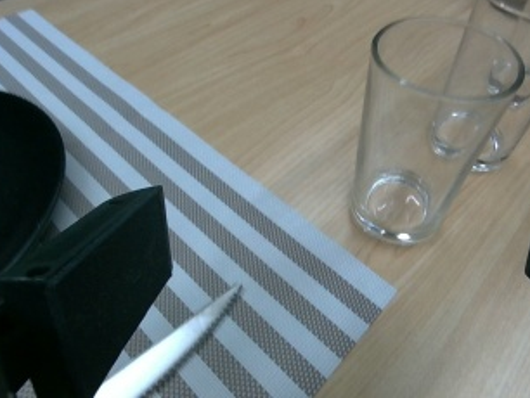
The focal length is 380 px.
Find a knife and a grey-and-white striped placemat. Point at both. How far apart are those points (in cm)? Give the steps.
Knife: at (134, 381), depth ≈ 17.0 cm
Grey-and-white striped placemat: at (314, 298), depth ≈ 20.3 cm
Offset across the image ≈ 8.7 cm
Depth offset = 20.3 − 17.0 = 3.3 cm
Straight-line distance = √(offset across the image² + depth offset²) = √(8.7² + 3.3²) = 9.3 cm
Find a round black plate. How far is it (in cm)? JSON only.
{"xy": [6, 160], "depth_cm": 24.4}
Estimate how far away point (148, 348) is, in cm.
18.0
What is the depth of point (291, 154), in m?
0.268
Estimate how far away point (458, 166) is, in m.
0.167
